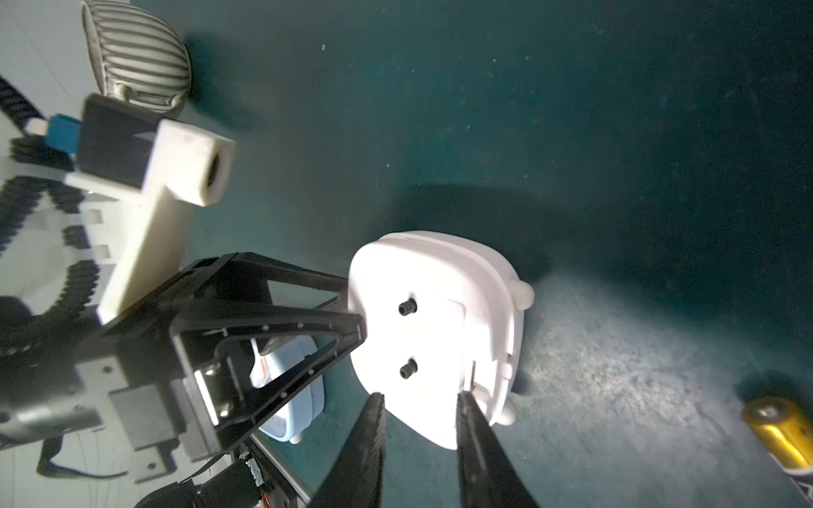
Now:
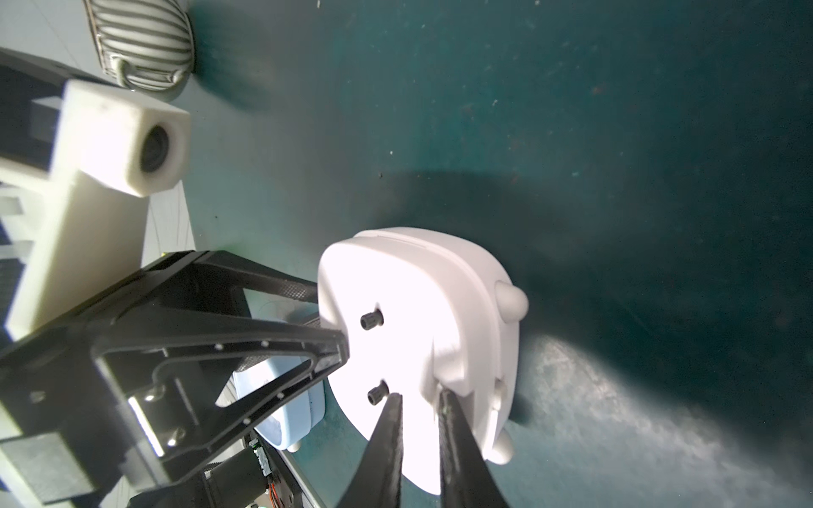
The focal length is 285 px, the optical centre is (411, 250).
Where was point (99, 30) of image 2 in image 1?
[105, 59]
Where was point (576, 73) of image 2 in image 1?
[521, 110]
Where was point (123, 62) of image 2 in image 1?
[126, 88]
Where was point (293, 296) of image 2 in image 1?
[308, 285]
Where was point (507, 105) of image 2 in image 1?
[476, 130]
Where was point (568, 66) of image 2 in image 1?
[515, 105]
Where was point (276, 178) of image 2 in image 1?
[278, 191]
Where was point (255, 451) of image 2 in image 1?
[247, 462]
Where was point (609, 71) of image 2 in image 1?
[541, 109]
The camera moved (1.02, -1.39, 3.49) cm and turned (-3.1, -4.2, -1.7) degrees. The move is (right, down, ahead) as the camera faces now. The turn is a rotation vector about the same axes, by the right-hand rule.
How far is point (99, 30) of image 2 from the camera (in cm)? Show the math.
Match in image 1: (105, 59)
Lens distortion: small, but non-square pixels can throw off triangulation
Depth by eye: about 26.4 cm
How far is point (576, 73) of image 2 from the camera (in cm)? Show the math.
Match in image 1: (521, 110)
Lens distortion: small, but non-square pixels can throw off triangulation
Depth by eye: about 8.8 cm
